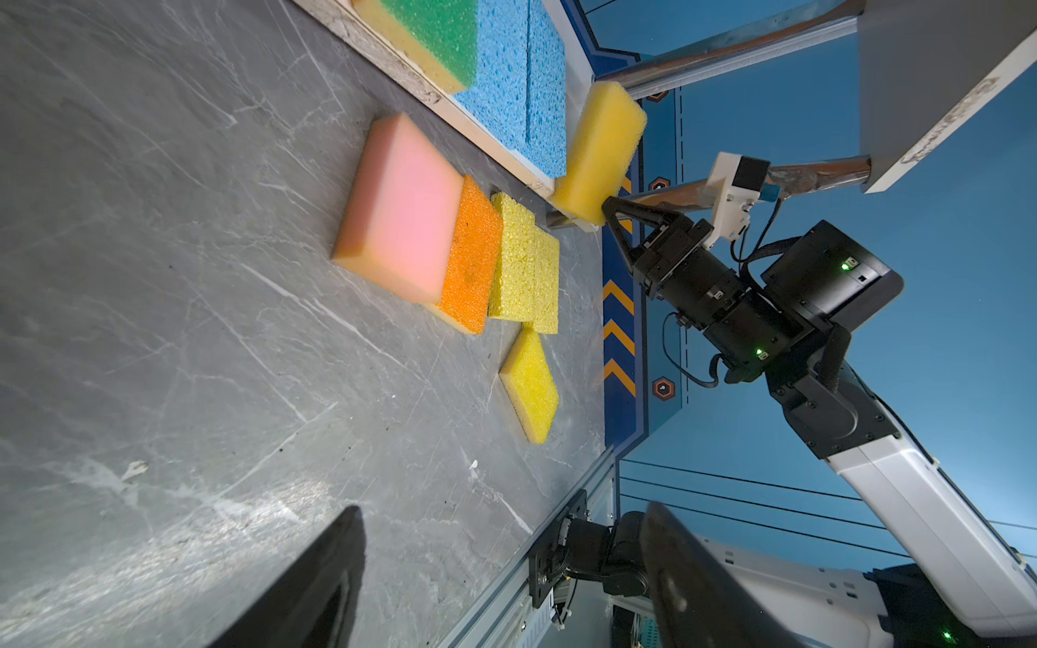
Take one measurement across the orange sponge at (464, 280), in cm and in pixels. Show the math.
Actual span ≈ 11.8 cm
Endpoints: (451, 325), (489, 201)
Apparent span = sqrt((489 - 451)^2 + (325 - 201)^2) = 130 px
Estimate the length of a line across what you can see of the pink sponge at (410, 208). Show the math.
Actual span ≈ 7.5 cm
Endpoints: (351, 191), (455, 221)
Apparent span = sqrt((455 - 351)^2 + (221 - 191)^2) = 108 px
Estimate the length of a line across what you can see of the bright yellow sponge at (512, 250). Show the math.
Actual span ≈ 12.2 cm
Endpoints: (511, 320), (514, 200)
Apparent span = sqrt((514 - 511)^2 + (320 - 200)^2) = 120 px
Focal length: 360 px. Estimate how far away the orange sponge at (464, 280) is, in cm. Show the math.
Distance = focal length * actual span / apparent span = 360 * 11.8 / 130 = 32.7 cm
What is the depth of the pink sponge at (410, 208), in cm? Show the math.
Distance = focal length * actual span / apparent span = 360 * 7.5 / 108 = 25.0 cm
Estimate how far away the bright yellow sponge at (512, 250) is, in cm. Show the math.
Distance = focal length * actual span / apparent span = 360 * 12.2 / 120 = 36.6 cm
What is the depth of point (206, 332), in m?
0.169
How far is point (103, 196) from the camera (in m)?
0.141
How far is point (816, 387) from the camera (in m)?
0.286
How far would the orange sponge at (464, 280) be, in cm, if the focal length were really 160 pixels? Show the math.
Distance = focal length * actual span / apparent span = 160 * 11.8 / 130 = 14.5 cm
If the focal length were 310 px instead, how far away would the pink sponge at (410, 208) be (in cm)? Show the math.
Distance = focal length * actual span / apparent span = 310 * 7.5 / 108 = 21.5 cm
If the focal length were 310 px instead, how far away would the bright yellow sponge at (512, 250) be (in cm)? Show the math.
Distance = focal length * actual span / apparent span = 310 * 12.2 / 120 = 31.5 cm
